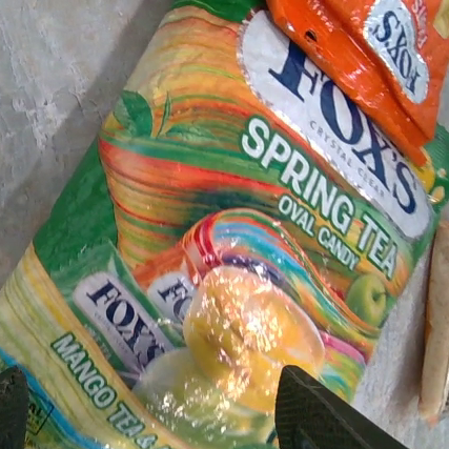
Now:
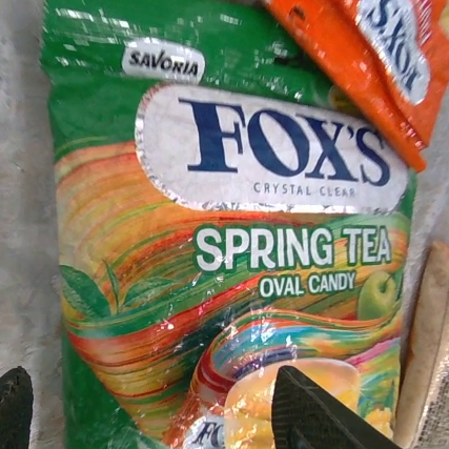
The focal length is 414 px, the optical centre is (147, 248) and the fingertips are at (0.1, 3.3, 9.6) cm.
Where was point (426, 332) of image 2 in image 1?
[441, 306]
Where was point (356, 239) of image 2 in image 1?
[371, 232]
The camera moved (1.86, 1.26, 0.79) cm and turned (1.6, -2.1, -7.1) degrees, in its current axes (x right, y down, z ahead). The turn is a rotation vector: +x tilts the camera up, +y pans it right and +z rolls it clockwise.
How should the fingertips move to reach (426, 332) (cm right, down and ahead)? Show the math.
In image 1: (441, 306)
Lens distortion: small
Corrected for the turn = (441, 306) rotated by (-1.6, 2.1, 7.1) degrees = (456, 358)
Parallax in x = 456 - 426 = 30 px
Pixels from centre = 456 - 147 = 309 px
Depth = (focal length × move right - pixels from centre × move ahead) / parallax = (414 × 1.86 - 309 × 0.79) / 30 = (770.04 - 244.11) / 30 = 525.93 / 30 = 17.5 cm
Right of the camera ≈ 12.0 cm
Down from the camera ≈ 3.6 cm
From the fingertips = (right, down, depth) - fingertips = (12.0, 3.6, 17.5) - (0.1, 3.3, 9.6) = (11.9, 0.3, 7.9) cm
Between the fingers? no
